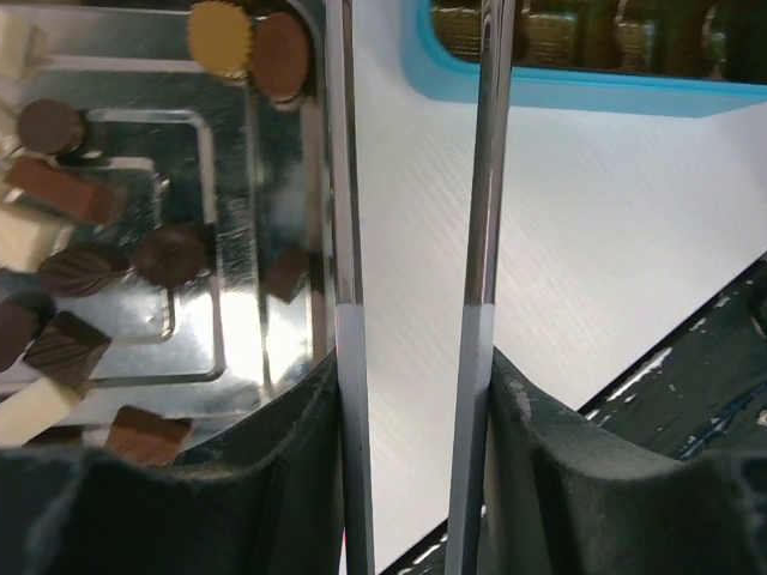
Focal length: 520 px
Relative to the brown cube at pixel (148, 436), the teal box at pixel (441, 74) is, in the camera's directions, 14.0 cm to the right, 16.0 cm up and 3.2 cm back.
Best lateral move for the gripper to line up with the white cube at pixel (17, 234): left.
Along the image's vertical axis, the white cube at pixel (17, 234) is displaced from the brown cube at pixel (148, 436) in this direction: up.
